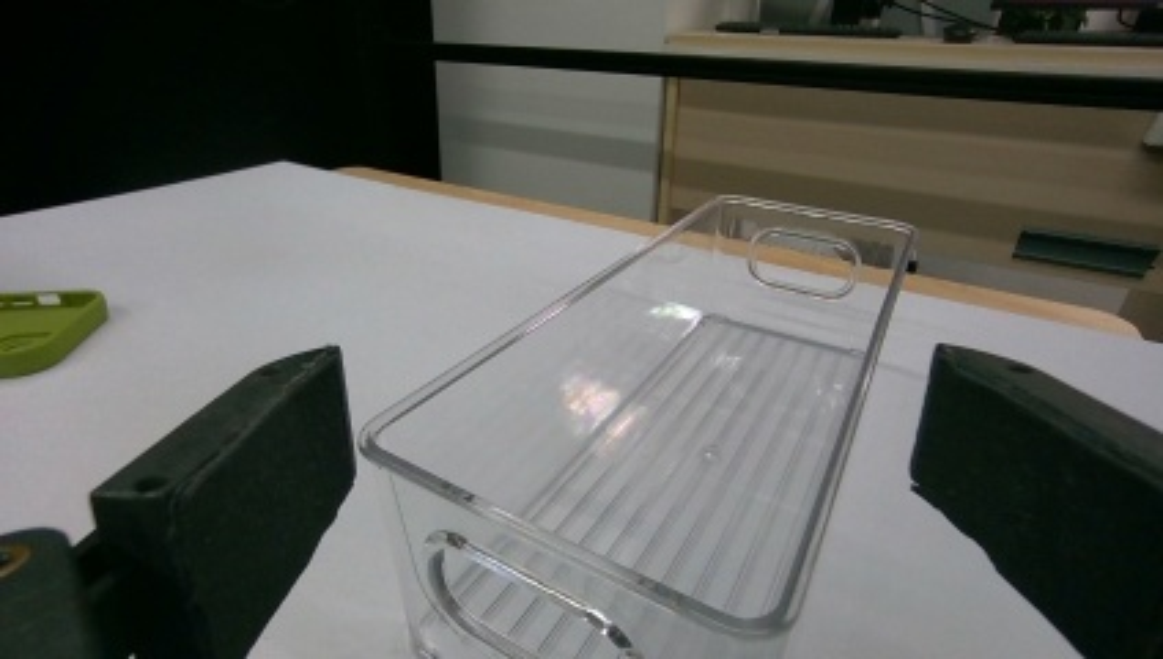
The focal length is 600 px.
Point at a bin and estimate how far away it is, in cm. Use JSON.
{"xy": [687, 424], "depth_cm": 25.9}
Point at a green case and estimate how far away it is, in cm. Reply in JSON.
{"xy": [48, 330], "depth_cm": 31.8}
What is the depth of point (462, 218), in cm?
51.7
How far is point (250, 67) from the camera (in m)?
1.379
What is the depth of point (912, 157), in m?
1.262
